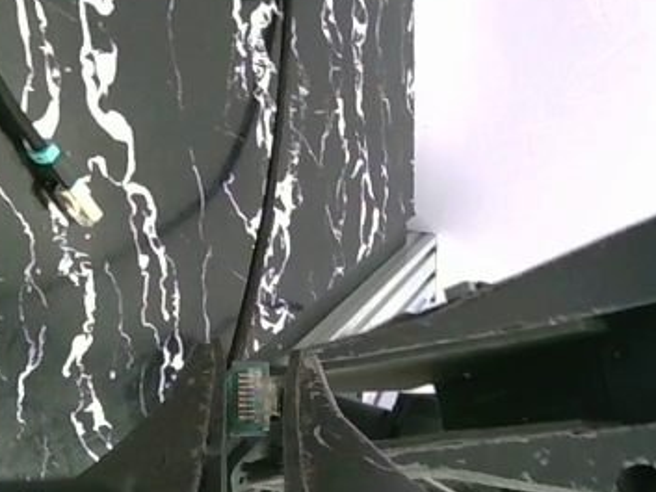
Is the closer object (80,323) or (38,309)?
(38,309)

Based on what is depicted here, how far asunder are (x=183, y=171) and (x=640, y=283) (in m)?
0.27

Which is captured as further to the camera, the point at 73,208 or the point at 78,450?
the point at 78,450

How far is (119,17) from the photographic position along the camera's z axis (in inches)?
13.05

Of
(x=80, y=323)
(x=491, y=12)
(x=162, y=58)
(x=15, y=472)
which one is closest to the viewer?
(x=15, y=472)

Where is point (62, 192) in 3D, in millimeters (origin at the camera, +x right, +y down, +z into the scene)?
(-116, -24, 310)

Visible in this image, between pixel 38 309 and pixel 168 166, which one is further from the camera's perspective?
pixel 168 166

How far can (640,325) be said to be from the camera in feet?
0.60

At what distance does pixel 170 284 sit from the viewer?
1.275 feet

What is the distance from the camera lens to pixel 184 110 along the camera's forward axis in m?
0.38

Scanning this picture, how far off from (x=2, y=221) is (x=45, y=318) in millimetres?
50

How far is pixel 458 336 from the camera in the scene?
166mm

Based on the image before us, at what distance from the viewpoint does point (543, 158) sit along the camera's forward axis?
27.80 inches

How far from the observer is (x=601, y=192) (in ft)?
2.28

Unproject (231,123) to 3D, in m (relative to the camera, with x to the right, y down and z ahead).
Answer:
(-0.057, -0.071, 0.423)

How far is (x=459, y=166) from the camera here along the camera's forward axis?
74.2 centimetres

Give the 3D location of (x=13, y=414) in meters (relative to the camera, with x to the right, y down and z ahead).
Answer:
(-0.136, 0.073, 0.300)

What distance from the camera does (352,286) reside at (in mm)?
616

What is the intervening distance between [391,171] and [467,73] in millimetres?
129

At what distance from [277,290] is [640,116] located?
1.228 feet

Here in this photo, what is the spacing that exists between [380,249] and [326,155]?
153mm

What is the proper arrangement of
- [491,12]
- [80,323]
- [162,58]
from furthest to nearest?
[491,12]
[162,58]
[80,323]

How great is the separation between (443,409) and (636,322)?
0.193 feet
